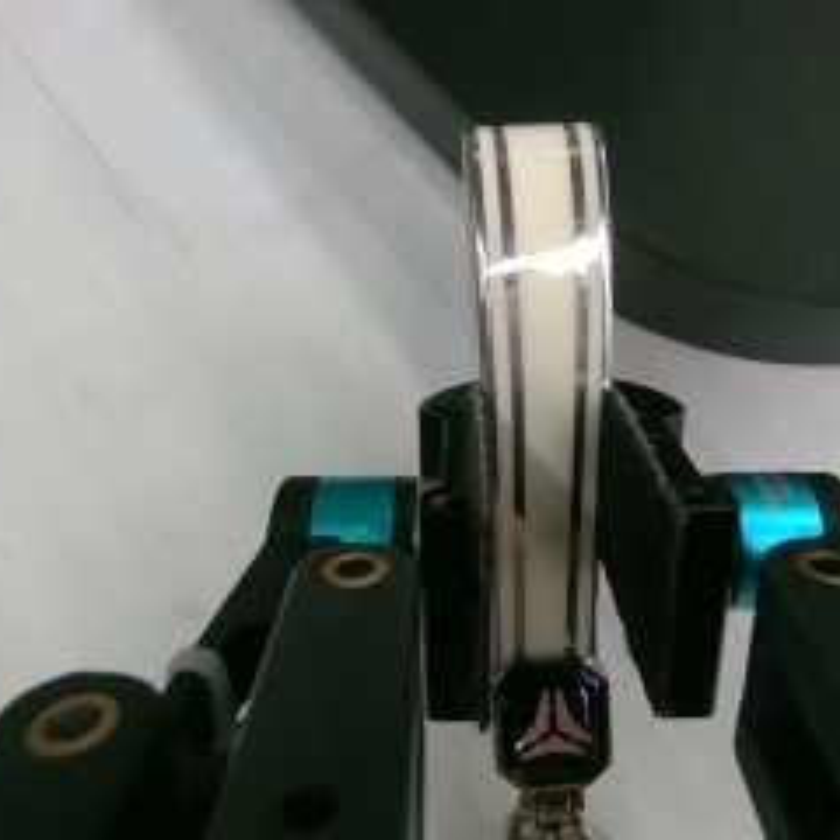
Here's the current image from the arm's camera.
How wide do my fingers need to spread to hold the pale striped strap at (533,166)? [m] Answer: roughly 0.015 metres
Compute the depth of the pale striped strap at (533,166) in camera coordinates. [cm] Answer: 9.0 centimetres.
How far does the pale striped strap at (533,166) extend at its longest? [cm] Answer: Around 6.6 centimetres, longest side.
